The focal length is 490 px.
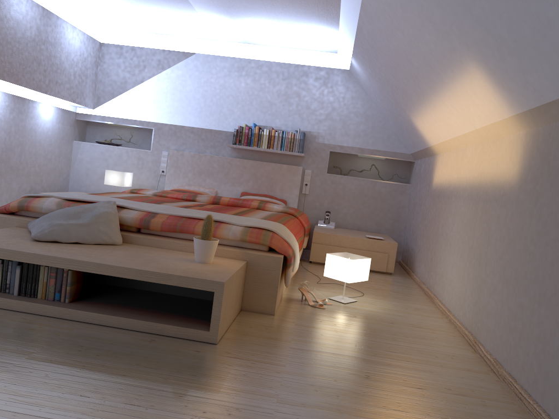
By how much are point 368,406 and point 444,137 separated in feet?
8.88

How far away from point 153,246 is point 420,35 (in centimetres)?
209

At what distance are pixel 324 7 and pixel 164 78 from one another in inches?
97.8

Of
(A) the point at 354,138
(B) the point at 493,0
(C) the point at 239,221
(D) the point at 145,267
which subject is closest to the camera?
(B) the point at 493,0

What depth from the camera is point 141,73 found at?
6054mm

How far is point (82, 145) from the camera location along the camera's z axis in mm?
6177

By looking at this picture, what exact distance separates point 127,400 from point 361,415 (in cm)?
84

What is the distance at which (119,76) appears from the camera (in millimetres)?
6084

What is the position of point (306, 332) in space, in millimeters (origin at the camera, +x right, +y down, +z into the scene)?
(148, 682, 2706)

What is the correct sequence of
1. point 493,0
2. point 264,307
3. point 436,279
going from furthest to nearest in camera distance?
point 436,279 > point 264,307 > point 493,0

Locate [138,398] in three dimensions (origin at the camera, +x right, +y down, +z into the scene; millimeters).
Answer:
(-494, 663, 1708)

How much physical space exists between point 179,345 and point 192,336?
0.10 m

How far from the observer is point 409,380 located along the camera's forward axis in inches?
86.8

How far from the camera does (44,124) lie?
5527mm

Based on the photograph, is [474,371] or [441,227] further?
[441,227]

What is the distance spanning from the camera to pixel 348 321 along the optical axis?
303cm

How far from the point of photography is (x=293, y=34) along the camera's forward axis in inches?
207

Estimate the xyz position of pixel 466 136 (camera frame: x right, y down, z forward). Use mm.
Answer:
(1326, -520, 3452)

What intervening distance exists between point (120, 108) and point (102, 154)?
632 mm

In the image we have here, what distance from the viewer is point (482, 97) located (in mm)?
2755

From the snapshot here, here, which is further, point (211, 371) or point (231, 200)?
point (231, 200)

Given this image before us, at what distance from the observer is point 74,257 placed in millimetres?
2433

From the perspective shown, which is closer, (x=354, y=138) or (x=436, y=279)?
(x=436, y=279)
